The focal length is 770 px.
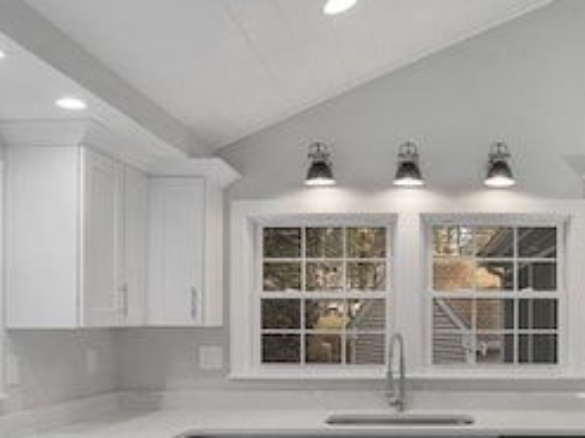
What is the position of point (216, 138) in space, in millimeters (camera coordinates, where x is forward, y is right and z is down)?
(4296, -380, -412)

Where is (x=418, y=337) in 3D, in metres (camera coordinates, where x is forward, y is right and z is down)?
(4.12, 0.69, 0.65)

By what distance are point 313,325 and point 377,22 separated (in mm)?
1677

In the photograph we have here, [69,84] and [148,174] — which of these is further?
[148,174]

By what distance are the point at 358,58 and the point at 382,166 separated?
609mm

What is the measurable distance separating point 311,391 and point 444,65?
1.93 meters

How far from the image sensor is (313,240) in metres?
4.40

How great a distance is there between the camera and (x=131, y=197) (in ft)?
12.7

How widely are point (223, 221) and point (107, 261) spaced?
0.89 m

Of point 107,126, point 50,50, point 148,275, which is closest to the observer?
point 50,50

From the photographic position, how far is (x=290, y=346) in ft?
14.3

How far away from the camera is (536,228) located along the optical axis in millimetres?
4198

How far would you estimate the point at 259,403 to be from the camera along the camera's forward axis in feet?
13.7

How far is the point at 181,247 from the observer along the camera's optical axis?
158 inches

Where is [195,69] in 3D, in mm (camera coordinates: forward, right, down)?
(3343, -375, -593)

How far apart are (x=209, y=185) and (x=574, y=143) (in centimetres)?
196

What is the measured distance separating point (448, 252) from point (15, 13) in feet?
8.35

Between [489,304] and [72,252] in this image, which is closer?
[72,252]

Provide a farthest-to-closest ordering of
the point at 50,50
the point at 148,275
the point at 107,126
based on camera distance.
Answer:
1. the point at 148,275
2. the point at 107,126
3. the point at 50,50

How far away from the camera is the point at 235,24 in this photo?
3096 mm

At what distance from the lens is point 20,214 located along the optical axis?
11.2ft

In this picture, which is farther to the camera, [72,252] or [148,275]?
[148,275]

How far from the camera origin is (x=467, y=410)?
399 centimetres
